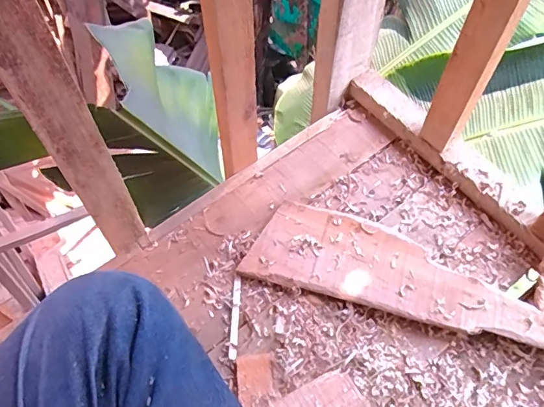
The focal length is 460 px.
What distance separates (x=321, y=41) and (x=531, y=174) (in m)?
0.849

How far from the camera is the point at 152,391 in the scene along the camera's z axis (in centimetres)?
34.7

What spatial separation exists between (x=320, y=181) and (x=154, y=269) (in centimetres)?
27.0

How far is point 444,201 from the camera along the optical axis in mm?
669

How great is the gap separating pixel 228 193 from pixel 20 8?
1.257 feet

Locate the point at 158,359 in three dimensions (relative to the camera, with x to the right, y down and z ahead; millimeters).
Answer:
(-88, 121, 358)

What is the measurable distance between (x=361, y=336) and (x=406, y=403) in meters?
0.088

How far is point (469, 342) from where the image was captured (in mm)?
567

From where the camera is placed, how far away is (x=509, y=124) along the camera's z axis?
1330 mm

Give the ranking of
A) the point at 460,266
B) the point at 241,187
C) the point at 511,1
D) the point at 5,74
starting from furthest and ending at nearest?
the point at 241,187
the point at 460,266
the point at 511,1
the point at 5,74

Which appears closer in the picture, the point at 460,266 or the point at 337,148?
the point at 460,266

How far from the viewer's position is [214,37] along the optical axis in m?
0.504

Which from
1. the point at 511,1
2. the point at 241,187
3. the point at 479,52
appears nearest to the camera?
the point at 511,1

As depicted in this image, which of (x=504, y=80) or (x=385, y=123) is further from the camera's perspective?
(x=504, y=80)

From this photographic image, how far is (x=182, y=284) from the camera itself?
0.619 m

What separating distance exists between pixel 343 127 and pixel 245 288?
0.308m

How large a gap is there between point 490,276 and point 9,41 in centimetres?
59.5

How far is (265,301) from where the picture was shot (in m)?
0.602

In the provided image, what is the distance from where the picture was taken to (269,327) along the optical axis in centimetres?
58.0

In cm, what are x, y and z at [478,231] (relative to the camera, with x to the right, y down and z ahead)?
(28.7, 3.8, 64.4)

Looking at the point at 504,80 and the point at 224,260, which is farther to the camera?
the point at 504,80

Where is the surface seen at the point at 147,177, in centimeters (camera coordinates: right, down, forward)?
(-29.6, -6.3, 110.1)

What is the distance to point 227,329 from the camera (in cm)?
58.4
